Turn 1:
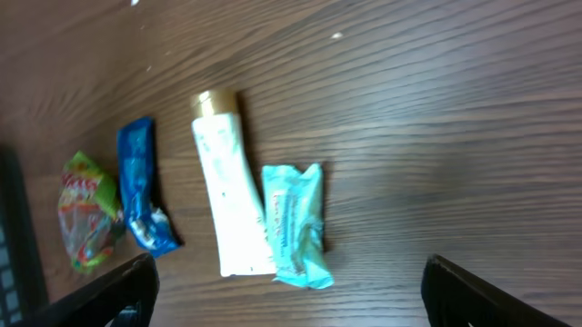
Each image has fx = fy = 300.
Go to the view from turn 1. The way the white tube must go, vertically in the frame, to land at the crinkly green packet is up.
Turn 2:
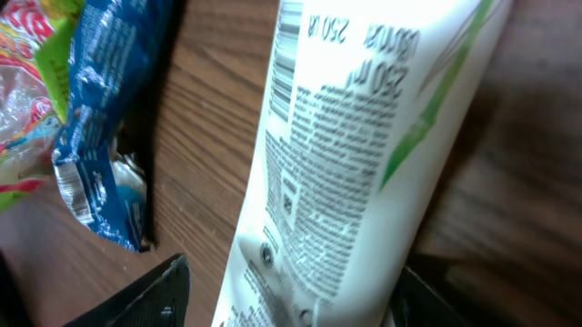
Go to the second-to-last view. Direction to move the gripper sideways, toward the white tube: left.
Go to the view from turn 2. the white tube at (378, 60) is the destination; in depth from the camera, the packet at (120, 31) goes closer
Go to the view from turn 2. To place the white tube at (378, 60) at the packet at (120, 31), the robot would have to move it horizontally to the left in the image.
